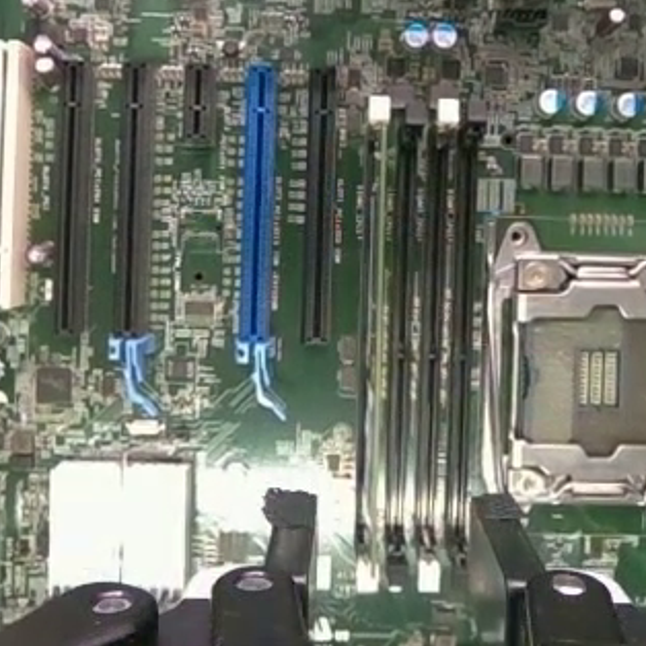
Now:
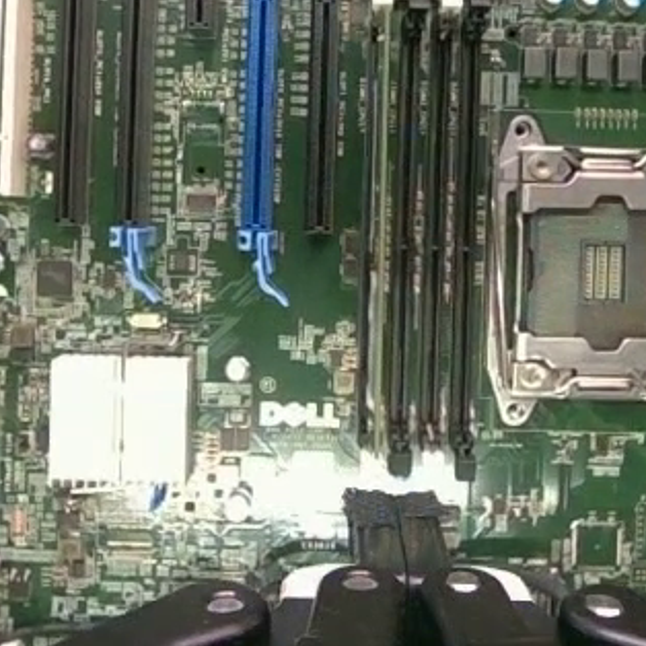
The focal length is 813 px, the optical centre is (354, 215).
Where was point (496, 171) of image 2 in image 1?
[493, 278]
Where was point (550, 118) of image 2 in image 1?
[546, 224]
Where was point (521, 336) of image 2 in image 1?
[516, 443]
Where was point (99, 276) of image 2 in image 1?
[98, 383]
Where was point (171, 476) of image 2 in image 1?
[170, 581]
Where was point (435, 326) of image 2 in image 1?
[431, 432]
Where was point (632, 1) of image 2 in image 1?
[627, 111]
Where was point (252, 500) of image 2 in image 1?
hidden
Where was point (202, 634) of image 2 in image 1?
on the gripper
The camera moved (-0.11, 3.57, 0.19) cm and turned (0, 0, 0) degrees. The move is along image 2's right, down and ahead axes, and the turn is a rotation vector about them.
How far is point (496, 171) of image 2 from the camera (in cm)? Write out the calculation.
In image 1: (493, 278)
Lens distortion: small
Without the rotation = (493, 278) rotated by (0, 0, 0) degrees = (493, 278)
Parallax in y = 278 − 171 = 107 px
Pixels from centre = 278 − 215 = 63 px
Depth = (focal length × move down − pixels from centre × move ahead) / parallax = (813 × 3.57 − 63 × 0.19) / 107 = (2902.41 − 11.97) / 107 = 2890.44 / 107 = 27.0 cm
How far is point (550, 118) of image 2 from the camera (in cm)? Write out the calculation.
In image 1: (546, 224)
Lens distortion: small
Without the rotation = (546, 224) rotated by (0, 0, 0) degrees = (546, 224)
Parallax in y = 224 − 118 = 106 px
Pixels from centre = 224 − 215 = 9 px
Depth = (focal length × move down − pixels from centre × move ahead) / parallax = (813 × 3.57 − 9 × 0.19) / 106 = (2902.41 − 1.71) / 106 = 2900.7 / 106 = 27.4 cm
